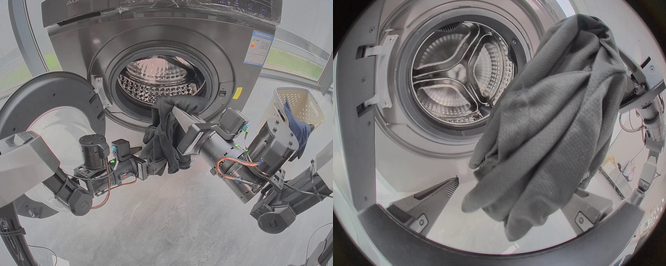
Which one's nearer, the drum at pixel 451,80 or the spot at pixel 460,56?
The spot at pixel 460,56
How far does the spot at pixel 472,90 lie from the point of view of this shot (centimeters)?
Roughly 43.7 cm
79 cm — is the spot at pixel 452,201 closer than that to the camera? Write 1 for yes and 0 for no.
1
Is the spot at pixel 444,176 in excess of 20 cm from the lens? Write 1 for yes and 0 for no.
1
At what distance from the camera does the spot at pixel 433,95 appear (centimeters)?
Roughly 34.8 cm
